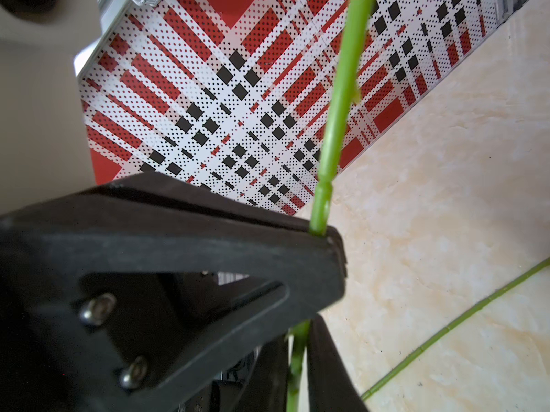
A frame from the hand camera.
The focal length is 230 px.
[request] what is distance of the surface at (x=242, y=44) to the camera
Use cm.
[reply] 37 cm
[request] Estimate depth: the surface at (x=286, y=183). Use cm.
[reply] 54 cm
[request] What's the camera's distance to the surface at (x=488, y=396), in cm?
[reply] 19 cm
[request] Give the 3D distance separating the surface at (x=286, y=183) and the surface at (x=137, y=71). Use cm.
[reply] 32 cm
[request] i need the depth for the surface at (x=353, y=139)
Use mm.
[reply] 514 mm
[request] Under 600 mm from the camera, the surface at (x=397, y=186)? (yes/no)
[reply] Yes
